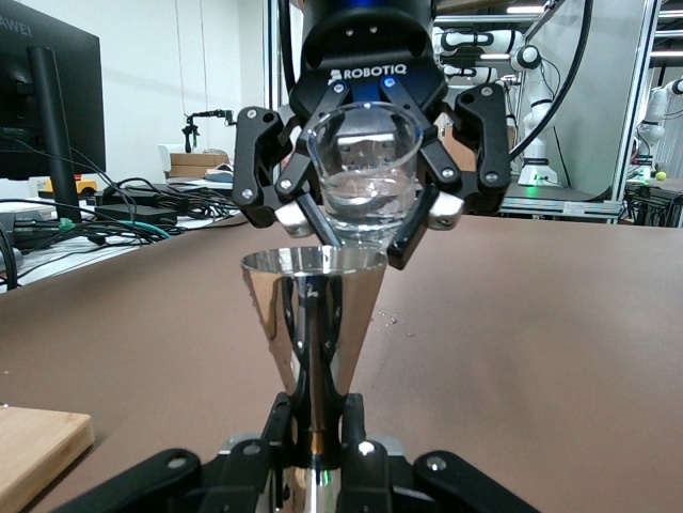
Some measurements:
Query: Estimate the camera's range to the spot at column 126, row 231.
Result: 77.7 centimetres
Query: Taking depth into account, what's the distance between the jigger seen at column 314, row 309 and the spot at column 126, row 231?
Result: 78.2 centimetres
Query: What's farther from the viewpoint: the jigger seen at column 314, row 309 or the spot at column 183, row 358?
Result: the spot at column 183, row 358
